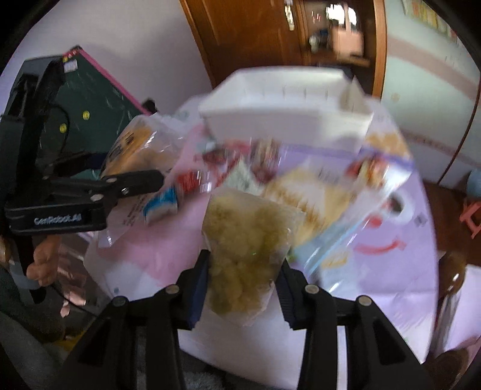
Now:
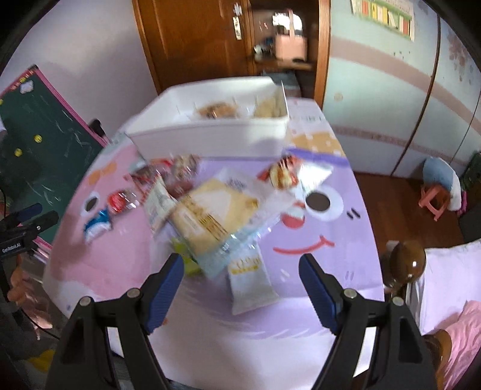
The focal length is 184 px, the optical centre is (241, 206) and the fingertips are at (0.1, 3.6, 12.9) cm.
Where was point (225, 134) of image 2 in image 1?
[305, 124]
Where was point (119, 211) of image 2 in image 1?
[189, 193]
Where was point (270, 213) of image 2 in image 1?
[362, 212]
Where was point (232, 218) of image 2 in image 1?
[328, 212]
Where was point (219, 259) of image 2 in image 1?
[317, 253]
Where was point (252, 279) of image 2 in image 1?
[340, 275]
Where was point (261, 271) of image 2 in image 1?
[348, 268]
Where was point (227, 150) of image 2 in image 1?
[307, 141]
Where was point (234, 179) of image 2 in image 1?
[324, 171]
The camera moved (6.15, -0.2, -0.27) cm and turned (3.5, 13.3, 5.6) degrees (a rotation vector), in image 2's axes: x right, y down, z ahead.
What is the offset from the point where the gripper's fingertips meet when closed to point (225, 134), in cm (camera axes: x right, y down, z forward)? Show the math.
Match in image 1: (305, 124)
Lens distortion: too large to triangulate
Depth by eye ≈ 28.5 cm
Right of the camera ≈ -2.6 cm
Down from the camera ≈ -11.9 cm
From the fingertips = (right, down, depth) − fingertips = (-2.6, -11.9, 28.5) − (0.1, 3.6, 12.9) = (-2.7, -15.5, 15.6) cm
Between the fingers? no
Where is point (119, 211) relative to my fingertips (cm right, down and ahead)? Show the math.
Match in image 1: (189, 193)
Lens distortion: too large to triangulate
Depth by eye ≈ 27.0 cm
Right of the camera ≈ -21.2 cm
Down from the camera ≈ 0.9 cm
From the fingertips = (right, down, depth) − fingertips = (-21.2, 0.9, 27.0) − (0.1, 3.6, 12.9) = (-21.3, -2.7, 14.1) cm
Between the fingers? no
